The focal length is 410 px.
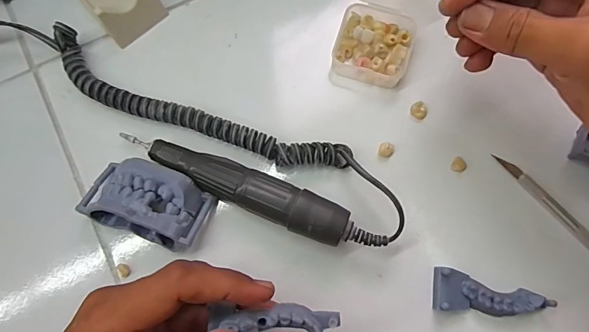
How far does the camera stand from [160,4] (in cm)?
31.9

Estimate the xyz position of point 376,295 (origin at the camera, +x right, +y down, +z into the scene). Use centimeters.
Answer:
(5.5, 8.6, 27.3)

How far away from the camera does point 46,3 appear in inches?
14.19

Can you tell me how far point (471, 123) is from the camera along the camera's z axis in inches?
12.12

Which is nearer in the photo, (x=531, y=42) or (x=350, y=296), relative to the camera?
(x=531, y=42)

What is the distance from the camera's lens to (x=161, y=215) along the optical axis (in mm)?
263

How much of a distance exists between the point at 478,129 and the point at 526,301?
0.406 feet

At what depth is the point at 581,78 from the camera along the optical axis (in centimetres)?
19.3

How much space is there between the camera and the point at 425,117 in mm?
306

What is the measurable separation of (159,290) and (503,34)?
223mm

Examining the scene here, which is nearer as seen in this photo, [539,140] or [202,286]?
[202,286]

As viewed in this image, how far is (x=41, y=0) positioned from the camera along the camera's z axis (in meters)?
0.355

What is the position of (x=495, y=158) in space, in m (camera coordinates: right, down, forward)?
(0.145, -0.006, 0.293)

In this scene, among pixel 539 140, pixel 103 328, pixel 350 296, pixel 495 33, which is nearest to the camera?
pixel 103 328

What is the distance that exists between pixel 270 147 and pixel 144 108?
9.6 cm

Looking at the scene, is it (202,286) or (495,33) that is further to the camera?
(495,33)

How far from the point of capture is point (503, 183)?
0.960 ft

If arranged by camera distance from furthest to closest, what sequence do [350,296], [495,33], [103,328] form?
[350,296], [495,33], [103,328]

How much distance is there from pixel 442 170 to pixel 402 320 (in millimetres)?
109

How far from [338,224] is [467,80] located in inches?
6.25

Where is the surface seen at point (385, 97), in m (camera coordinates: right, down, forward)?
(0.069, -0.052, 0.310)

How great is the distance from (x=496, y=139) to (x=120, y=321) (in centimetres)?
27.5

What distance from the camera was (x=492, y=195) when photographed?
0.960 feet
